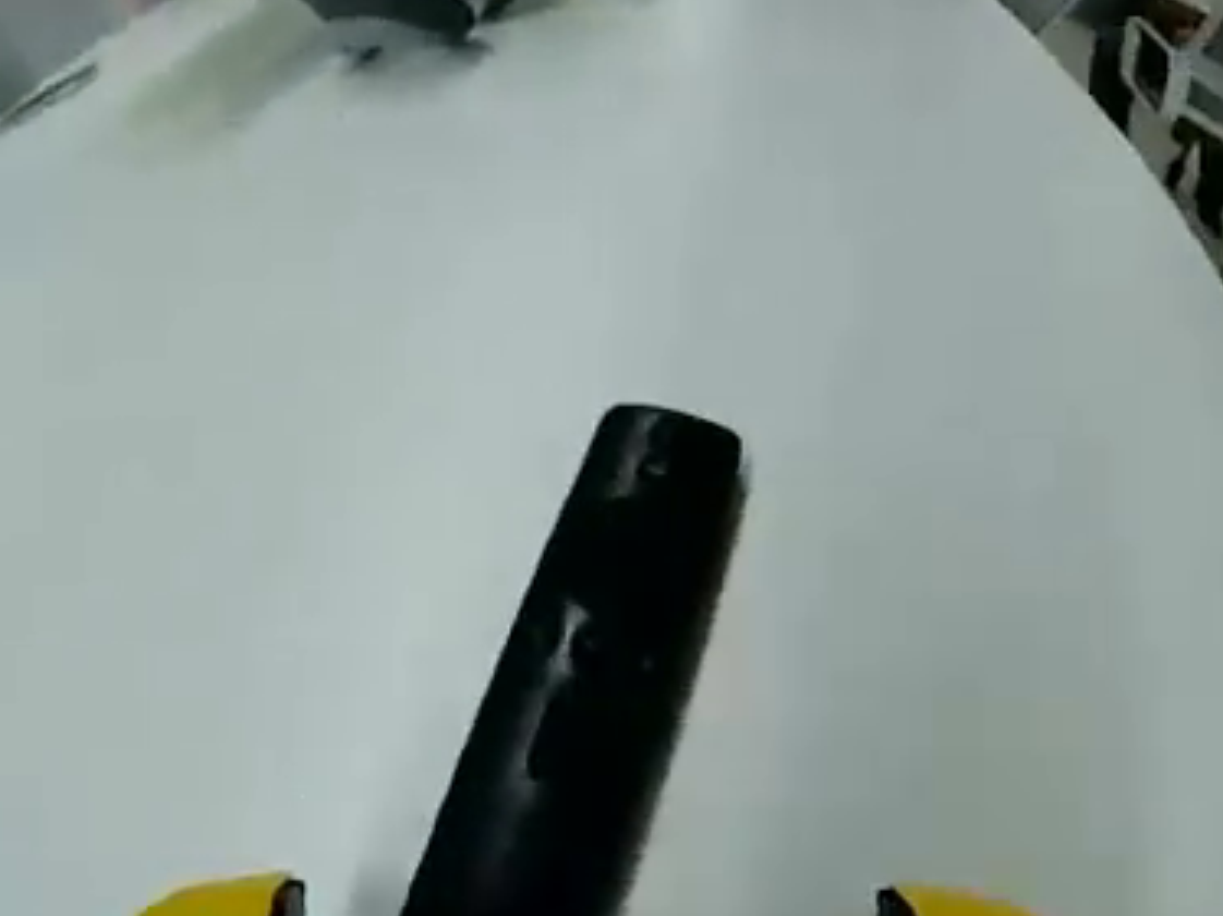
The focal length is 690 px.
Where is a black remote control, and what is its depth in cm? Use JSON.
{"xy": [547, 806], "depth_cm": 13.0}
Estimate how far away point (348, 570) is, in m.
0.173
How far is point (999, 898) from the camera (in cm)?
12.8
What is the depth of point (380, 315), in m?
0.219
